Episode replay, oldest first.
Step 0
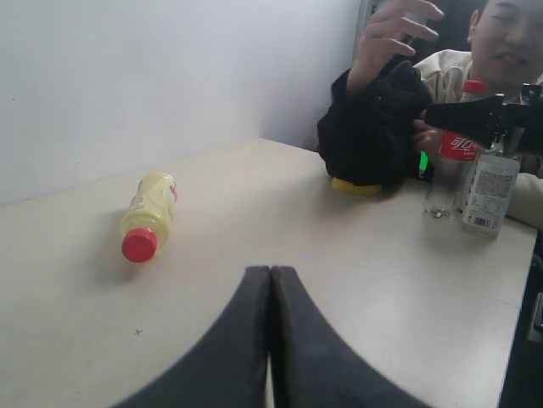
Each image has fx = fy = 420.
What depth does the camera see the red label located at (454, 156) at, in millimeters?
671 mm.
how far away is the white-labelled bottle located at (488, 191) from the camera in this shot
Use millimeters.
675 mm.
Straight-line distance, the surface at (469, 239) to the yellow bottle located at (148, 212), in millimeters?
495 mm.
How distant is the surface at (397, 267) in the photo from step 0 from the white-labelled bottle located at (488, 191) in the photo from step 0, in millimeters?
225 mm.
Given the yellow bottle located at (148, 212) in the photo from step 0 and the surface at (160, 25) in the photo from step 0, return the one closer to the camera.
The yellow bottle located at (148, 212) in the photo from step 0.
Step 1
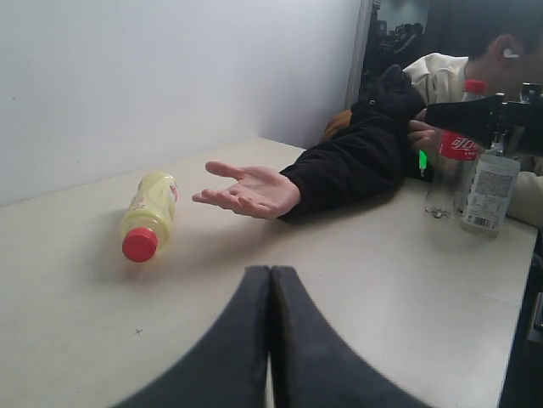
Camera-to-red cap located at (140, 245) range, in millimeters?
514 mm.
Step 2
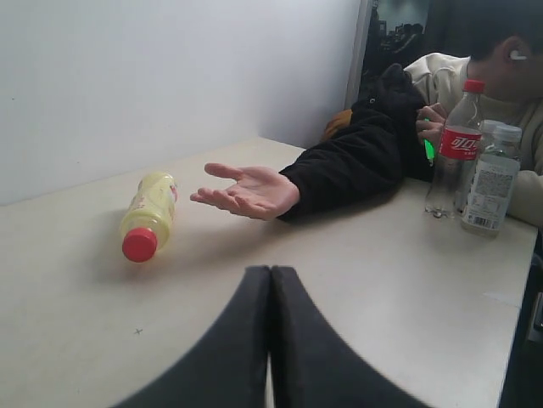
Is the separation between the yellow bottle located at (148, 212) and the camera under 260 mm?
No.
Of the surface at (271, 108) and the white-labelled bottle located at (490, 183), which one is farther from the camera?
The surface at (271, 108).
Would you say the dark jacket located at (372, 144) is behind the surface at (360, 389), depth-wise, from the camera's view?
Yes.
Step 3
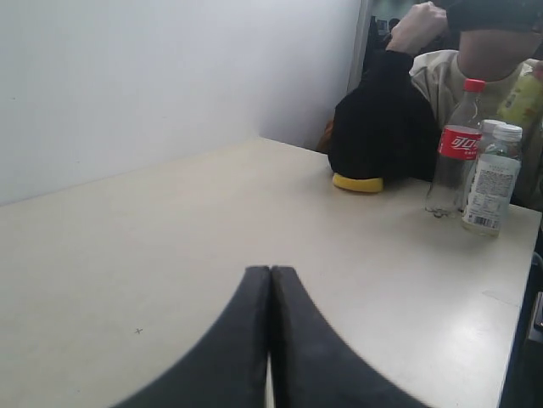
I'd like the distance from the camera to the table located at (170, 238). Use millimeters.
605 mm.
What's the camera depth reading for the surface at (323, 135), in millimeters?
1464 mm.
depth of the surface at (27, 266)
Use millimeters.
519 mm.
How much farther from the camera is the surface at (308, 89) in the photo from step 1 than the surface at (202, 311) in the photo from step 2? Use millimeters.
845 mm.
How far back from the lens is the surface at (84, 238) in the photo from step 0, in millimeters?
593 mm.
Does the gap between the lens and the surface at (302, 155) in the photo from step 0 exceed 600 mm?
Yes.
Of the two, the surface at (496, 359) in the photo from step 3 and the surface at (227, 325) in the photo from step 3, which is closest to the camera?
The surface at (227, 325) in the photo from step 3.
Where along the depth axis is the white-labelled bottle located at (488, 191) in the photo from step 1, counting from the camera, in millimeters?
676 mm.
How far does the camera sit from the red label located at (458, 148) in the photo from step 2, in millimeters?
676 mm.
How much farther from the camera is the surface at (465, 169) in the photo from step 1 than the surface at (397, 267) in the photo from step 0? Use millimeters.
123 mm.
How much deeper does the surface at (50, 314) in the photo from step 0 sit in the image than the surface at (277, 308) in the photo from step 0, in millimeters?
350 mm.
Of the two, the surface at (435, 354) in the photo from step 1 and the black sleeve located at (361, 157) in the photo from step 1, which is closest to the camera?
The surface at (435, 354) in the photo from step 1.
